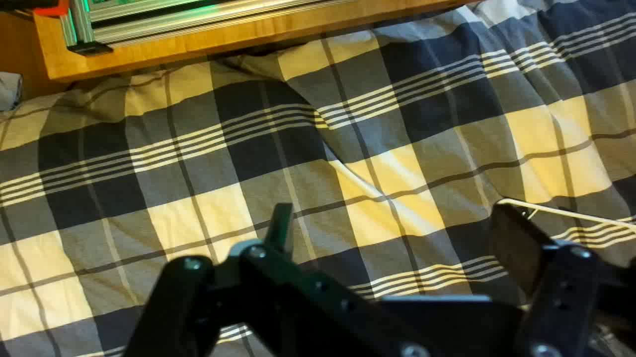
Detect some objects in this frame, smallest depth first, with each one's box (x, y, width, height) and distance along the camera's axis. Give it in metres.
- wooden board: [36, 0, 435, 81]; 0.495 m
- plaid blanket: [0, 0, 636, 357]; 0.575 m
- gray cloth: [0, 72, 22, 40]; 0.638 m

